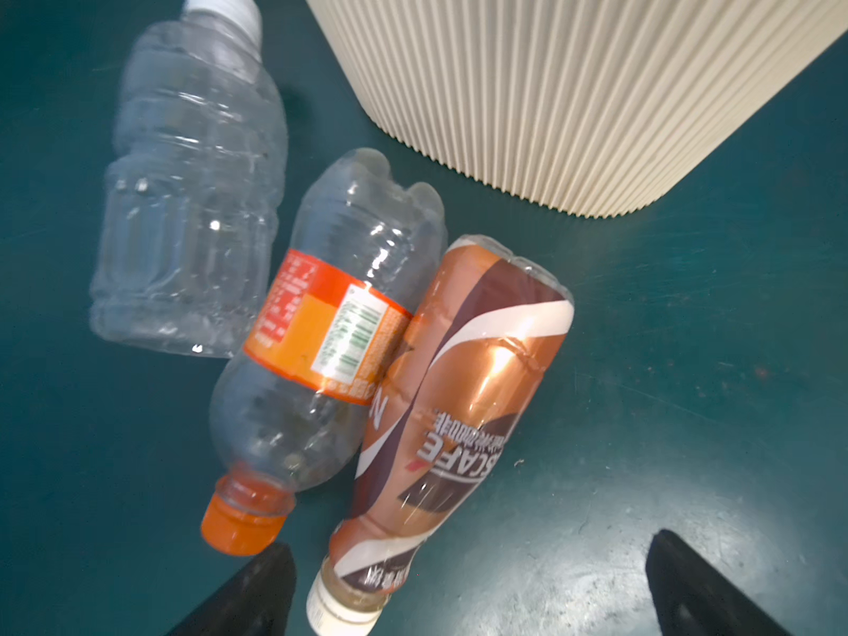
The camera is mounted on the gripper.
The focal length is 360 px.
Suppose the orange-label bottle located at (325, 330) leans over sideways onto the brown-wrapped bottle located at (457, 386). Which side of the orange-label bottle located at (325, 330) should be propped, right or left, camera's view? Right.
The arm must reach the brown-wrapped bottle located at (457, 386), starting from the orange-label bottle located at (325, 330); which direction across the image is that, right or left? Right.
